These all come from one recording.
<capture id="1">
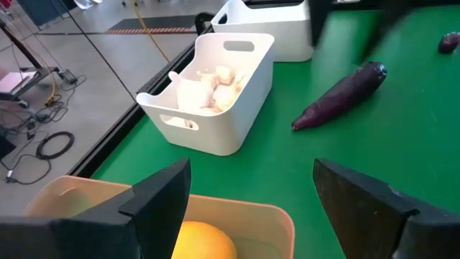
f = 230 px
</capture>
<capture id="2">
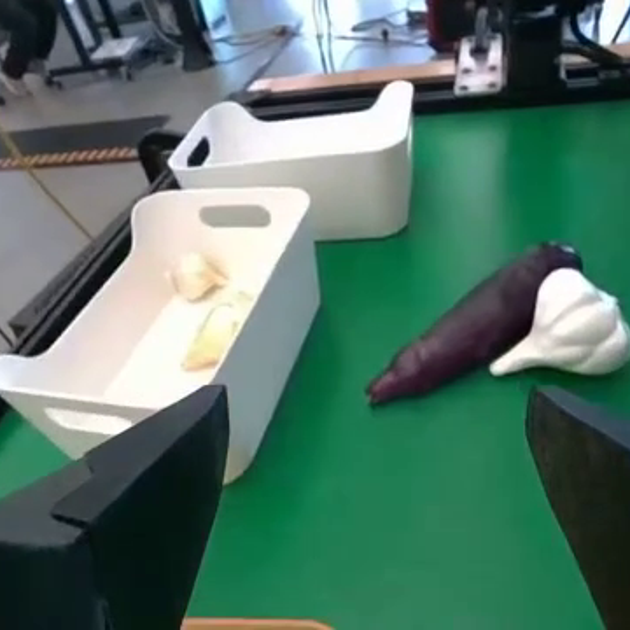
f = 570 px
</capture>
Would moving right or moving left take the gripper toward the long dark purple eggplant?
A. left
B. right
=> B. right
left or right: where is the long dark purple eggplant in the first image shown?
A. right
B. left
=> A. right
